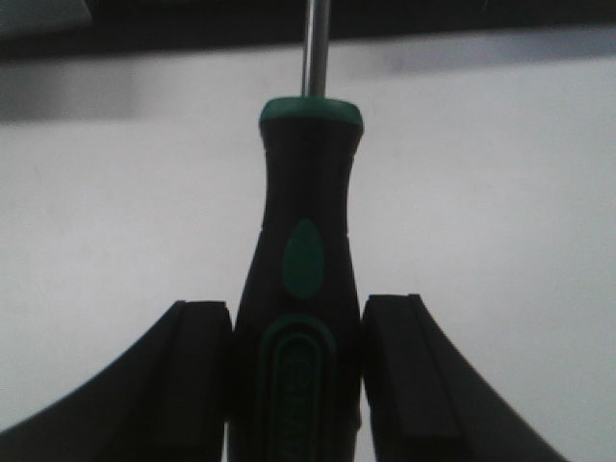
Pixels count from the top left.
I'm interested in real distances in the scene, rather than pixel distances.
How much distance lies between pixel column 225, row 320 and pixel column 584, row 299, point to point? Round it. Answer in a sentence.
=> Pixel column 225, row 320 and pixel column 584, row 299 are 0.46 m apart.
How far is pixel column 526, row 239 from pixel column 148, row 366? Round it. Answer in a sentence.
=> Between pixel column 526, row 239 and pixel column 148, row 366, the distance is 0.48 m.
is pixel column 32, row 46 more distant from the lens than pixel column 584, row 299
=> yes
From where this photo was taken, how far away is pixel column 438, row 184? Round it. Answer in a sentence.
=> In camera coordinates, pixel column 438, row 184 has a depth of 0.51 m.
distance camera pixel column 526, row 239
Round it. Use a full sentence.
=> The distance between the camera and pixel column 526, row 239 comes out to 0.48 m.
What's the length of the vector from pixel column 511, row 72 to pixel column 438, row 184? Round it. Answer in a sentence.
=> The vector from pixel column 511, row 72 to pixel column 438, row 184 has a length of 0.22 m.
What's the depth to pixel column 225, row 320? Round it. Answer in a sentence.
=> From where the picture was taken, pixel column 225, row 320 is about 0.10 m away.
